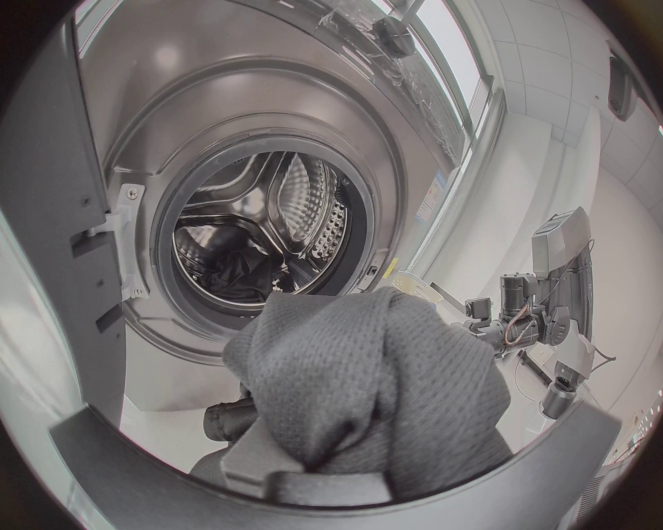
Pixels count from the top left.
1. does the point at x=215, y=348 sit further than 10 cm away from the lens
yes
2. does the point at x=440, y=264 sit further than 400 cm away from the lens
no
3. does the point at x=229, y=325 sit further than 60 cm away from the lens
no
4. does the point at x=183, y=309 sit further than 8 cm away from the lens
yes
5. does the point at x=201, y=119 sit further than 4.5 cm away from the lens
yes
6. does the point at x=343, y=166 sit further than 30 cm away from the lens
no
